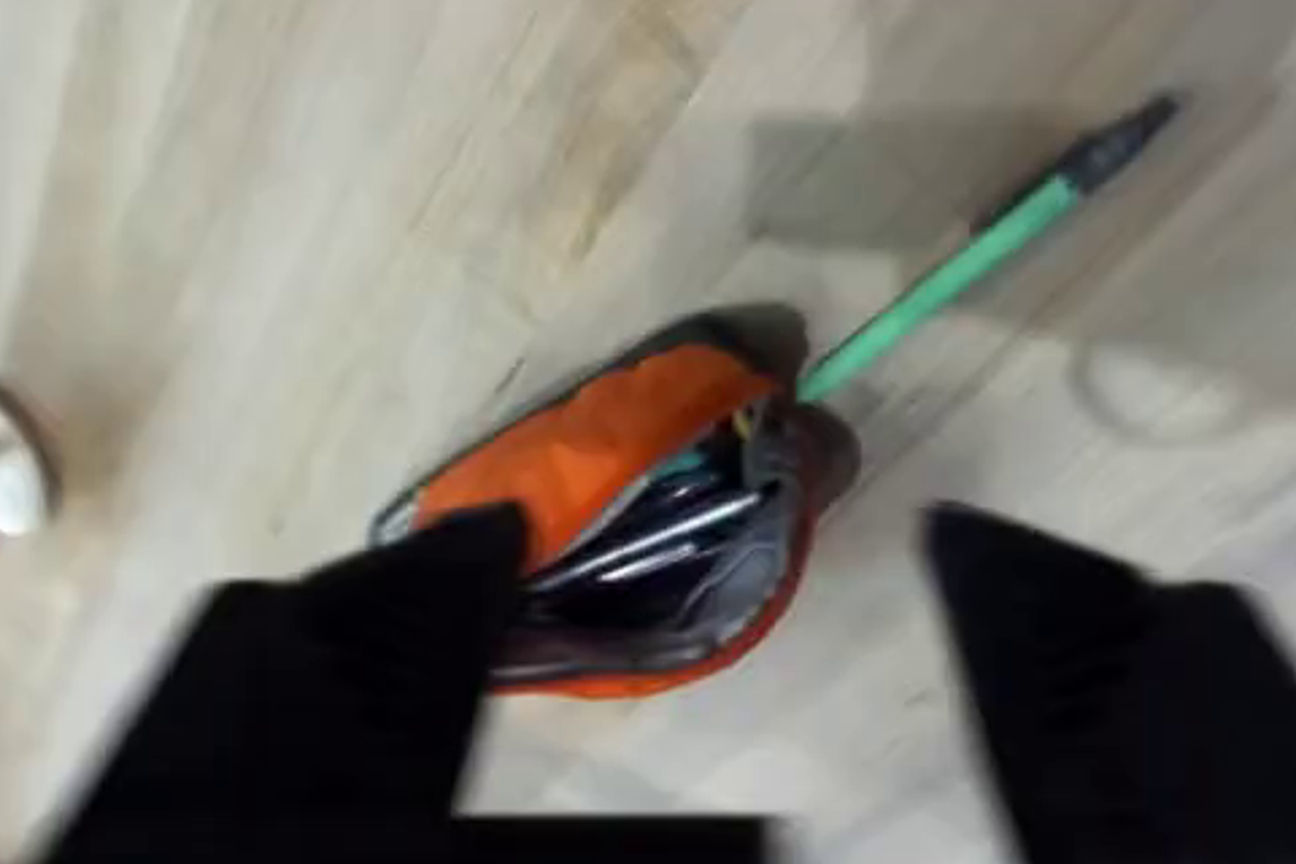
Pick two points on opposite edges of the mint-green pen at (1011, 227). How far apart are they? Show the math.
Real span ≈ 14.6 cm
Edges: (805, 400), (1170, 95)
Apparent span = sqrt((1170 - 805)^2 + (400 - 95)^2) = 476 px
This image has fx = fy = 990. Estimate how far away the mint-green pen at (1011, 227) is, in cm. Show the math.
Distance from the camera = focal length * real span / apparent span = 990 * 14.6 / 476 = 30.4 cm
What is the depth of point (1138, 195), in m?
0.289
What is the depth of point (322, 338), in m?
0.429
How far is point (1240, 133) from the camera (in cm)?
27.3
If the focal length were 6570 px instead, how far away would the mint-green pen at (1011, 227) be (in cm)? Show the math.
Distance from the camera = focal length * real span / apparent span = 6570 * 14.6 / 476 = 201.5 cm
